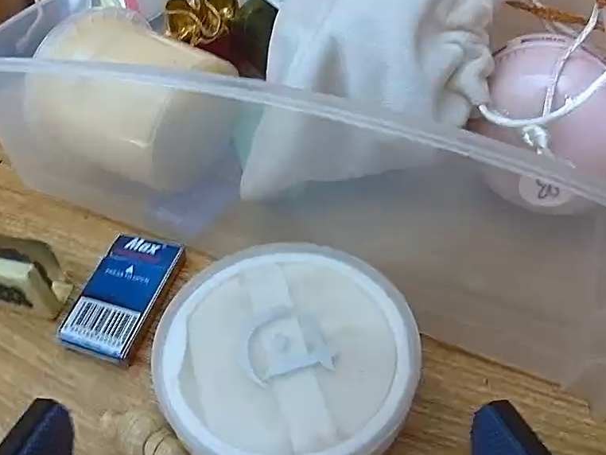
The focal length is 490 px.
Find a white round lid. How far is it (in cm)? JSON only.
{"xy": [285, 365], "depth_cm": 11.1}
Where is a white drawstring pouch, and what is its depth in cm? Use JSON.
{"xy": [395, 34], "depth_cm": 11.9}
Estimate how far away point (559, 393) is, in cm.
12.7
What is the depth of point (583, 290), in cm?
9.5
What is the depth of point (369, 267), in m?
0.126
